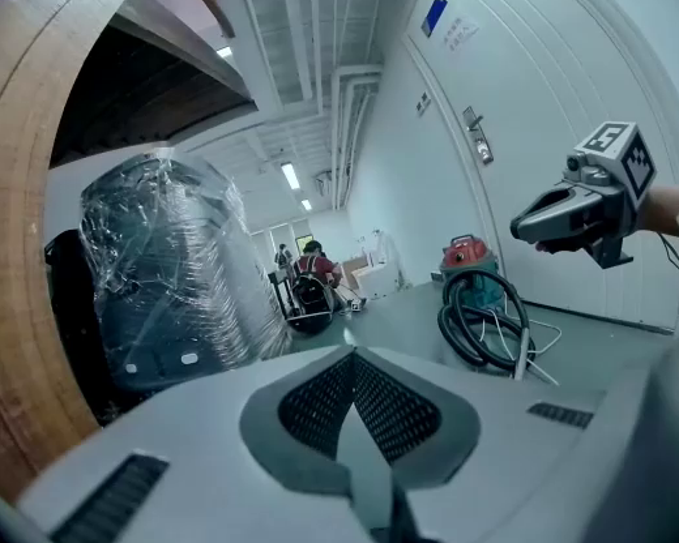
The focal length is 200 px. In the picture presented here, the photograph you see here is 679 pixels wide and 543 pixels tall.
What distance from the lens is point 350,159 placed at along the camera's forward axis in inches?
136.64

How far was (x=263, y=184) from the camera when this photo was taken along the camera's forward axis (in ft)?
13.290

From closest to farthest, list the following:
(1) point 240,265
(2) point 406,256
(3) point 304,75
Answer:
(1) point 240,265
(3) point 304,75
(2) point 406,256

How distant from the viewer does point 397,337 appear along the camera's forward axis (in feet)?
3.712

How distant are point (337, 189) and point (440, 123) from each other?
3.526 m

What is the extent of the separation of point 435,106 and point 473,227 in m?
0.902

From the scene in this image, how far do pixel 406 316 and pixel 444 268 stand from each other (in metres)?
0.528

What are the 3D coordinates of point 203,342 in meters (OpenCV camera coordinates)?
(-0.396, 0.212, 0.506)

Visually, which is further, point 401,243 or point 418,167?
point 401,243

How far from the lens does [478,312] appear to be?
0.779 metres

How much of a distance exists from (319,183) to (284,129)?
1.985 meters

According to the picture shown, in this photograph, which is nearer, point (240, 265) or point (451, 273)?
point (240, 265)

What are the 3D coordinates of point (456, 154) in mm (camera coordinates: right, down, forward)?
(764, -760, 1031)

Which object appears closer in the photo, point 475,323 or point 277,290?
point 475,323

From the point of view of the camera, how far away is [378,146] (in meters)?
2.265

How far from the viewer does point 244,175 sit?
10.446 feet

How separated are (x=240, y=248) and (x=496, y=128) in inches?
51.80

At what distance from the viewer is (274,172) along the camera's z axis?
139.36 inches

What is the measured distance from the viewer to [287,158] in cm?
331.4

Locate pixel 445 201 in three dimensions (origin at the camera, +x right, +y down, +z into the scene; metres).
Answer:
(0.833, -0.541, 1.355)

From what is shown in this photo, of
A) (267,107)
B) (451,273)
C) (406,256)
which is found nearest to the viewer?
(451,273)

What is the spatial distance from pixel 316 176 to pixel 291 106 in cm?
253.5

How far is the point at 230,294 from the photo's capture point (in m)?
0.596
